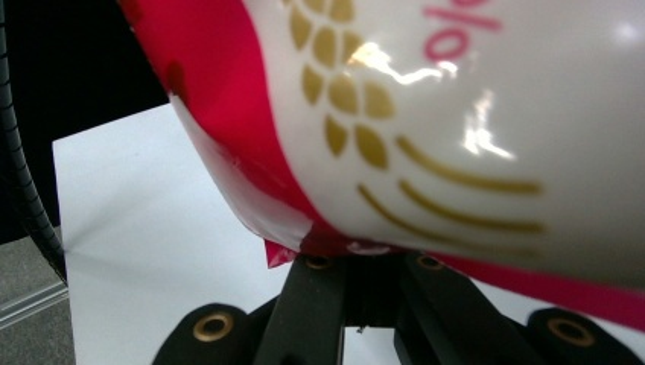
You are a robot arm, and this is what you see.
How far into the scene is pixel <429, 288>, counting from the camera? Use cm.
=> 6.3 centimetres
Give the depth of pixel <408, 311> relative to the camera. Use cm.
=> 7.3 centimetres
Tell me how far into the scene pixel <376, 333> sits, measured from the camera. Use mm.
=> 156 millimetres
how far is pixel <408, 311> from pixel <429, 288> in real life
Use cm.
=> 1.3 centimetres
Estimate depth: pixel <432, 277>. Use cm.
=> 6.7 centimetres
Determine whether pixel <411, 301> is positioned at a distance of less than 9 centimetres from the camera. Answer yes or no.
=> yes
